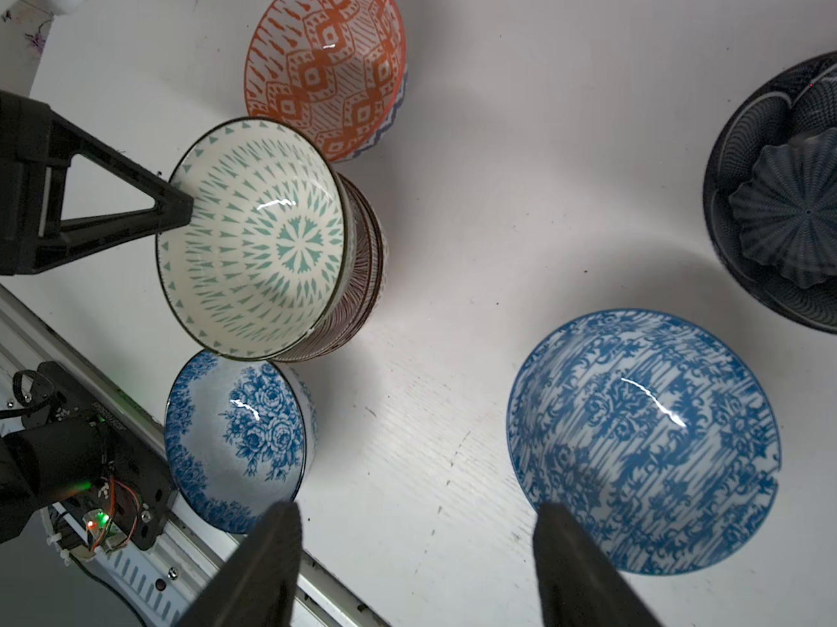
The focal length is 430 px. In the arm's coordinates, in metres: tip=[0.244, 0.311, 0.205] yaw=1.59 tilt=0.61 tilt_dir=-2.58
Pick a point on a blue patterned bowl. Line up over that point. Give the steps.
Blue patterned bowl: at (643, 428)
Where the gripper would land: (511, 379)
Offset right in the image ≈ 0.074 m
Offset up in the image ≈ -0.019 m
Image right, in the arm's axes = (cos(yaw), sin(yaw)) = (cos(1.59), sin(1.59)) = (-0.019, 1.000)
Image up, in the arm's axes = (-sin(yaw), cos(yaw)) = (-1.000, -0.019)
Move = offset right × image right + offset up × image up = 0.074 × (-0.019, 1.000) + (-0.019) × (-1.000, -0.019) = (0.018, 0.074) m
Target = tip + move = (0.244, 0.311) + (0.018, 0.074) = (0.262, 0.385) m
Length of the move = √(0.018² + 0.074²) = 0.076 m
Lined up before moving (within 0.02 m)? 0.076 ≥ 0.02, so no
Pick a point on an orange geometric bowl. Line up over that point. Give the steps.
Orange geometric bowl: at (325, 58)
Where the gripper would land: (511, 379)
Offset right in the image ≈ -0.130 m
Offset up in the image ≈ 0.213 m
Image right, in the arm's axes = (cos(yaw), sin(yaw)) = (cos(1.59), sin(1.59)) = (-0.019, 1.000)
Image up, in the arm's axes = (-sin(yaw), cos(yaw)) = (-1.000, -0.019)
Move = offset right × image right + offset up × image up = -0.130 × (-0.019, 1.000) + 0.213 × (-1.000, -0.019) = (-0.211, -0.134) m
Target = tip + move = (0.244, 0.311) + (-0.211, -0.134) = (0.033, 0.177) m
Length of the move = √((-0.211)² + (-0.134)²) = 0.250 m
Lined up before moving (within 0.02 m)? 0.250 ≥ 0.02, so no
